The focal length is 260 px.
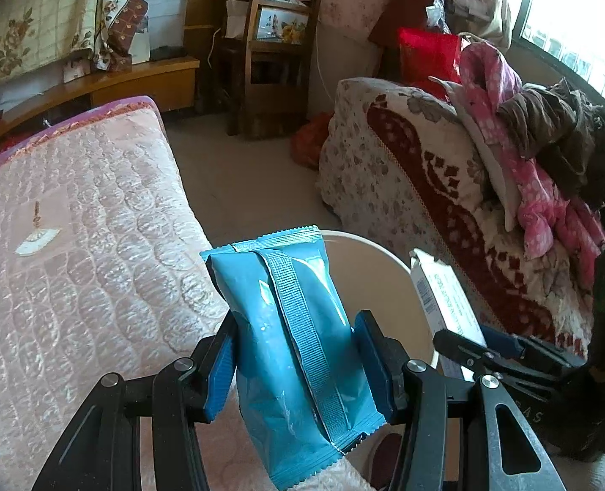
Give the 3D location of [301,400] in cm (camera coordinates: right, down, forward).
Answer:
(0.0, 6.3, 9.3)

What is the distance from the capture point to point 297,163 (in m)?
1.154

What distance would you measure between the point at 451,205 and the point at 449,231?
5.4 centimetres

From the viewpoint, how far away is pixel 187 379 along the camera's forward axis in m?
0.068

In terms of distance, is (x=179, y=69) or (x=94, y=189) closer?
(x=94, y=189)

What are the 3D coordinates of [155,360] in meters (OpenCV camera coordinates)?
(-0.099, 0.077, 0.142)

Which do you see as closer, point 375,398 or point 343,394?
point 375,398

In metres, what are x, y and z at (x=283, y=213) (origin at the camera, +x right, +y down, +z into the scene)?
(-0.068, -0.115, 0.924)

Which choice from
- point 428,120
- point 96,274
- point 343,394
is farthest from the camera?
point 428,120

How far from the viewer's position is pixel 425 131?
19.63 inches

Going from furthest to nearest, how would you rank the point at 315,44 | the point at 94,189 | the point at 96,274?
the point at 315,44 → the point at 94,189 → the point at 96,274

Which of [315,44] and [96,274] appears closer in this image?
[96,274]

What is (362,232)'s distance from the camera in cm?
80.9

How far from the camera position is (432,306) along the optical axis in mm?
178

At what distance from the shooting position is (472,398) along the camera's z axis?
6.1cm

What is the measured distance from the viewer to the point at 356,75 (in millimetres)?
1227

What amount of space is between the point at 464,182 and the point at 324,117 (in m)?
0.846

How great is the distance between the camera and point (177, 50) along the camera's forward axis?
1.019 meters

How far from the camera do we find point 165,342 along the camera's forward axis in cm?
15.3

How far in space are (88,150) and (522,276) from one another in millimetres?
809

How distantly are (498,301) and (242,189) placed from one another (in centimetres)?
90.6

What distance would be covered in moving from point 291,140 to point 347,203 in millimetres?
521

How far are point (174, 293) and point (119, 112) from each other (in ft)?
1.497
